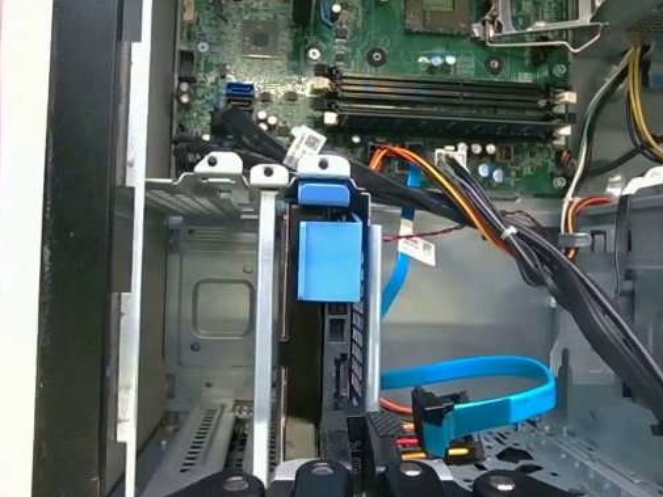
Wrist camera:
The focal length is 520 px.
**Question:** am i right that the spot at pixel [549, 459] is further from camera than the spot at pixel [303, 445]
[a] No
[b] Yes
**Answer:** [b]

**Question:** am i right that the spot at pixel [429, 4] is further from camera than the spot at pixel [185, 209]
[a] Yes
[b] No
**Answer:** [a]

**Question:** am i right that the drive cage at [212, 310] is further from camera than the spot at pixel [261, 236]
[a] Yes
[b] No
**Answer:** [a]

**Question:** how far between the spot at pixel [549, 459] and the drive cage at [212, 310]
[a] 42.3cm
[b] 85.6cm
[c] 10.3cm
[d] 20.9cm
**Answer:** [d]

